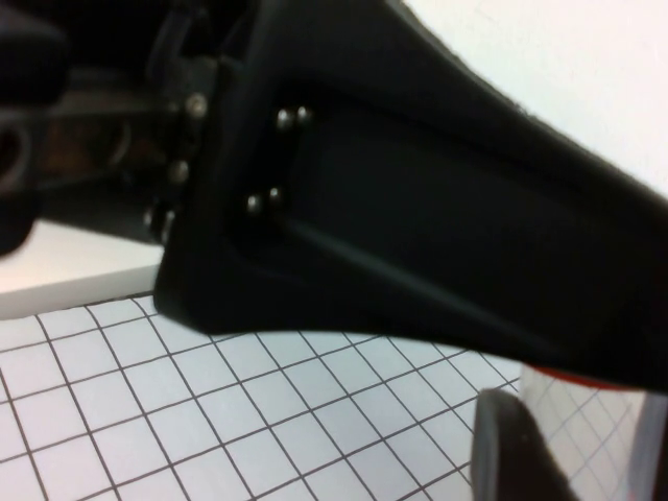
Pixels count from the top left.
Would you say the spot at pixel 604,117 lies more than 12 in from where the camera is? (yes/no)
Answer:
Yes.
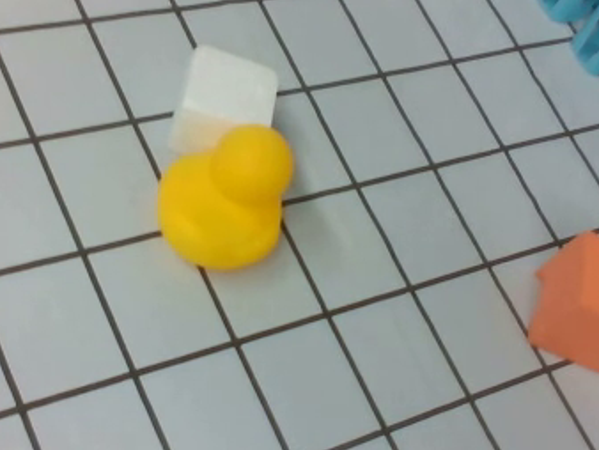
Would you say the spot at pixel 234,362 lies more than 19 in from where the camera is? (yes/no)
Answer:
No.
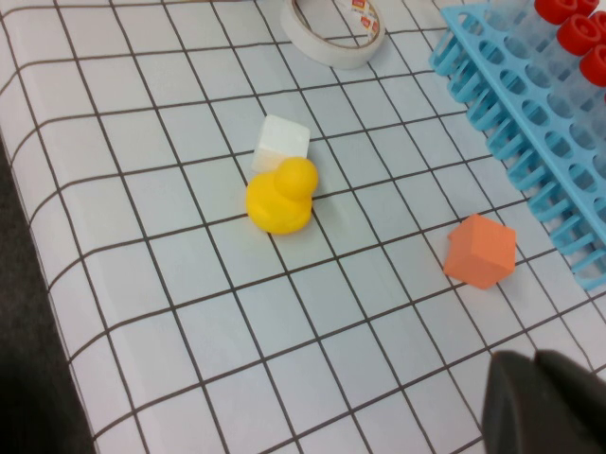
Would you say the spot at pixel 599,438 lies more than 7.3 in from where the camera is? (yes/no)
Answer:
No.
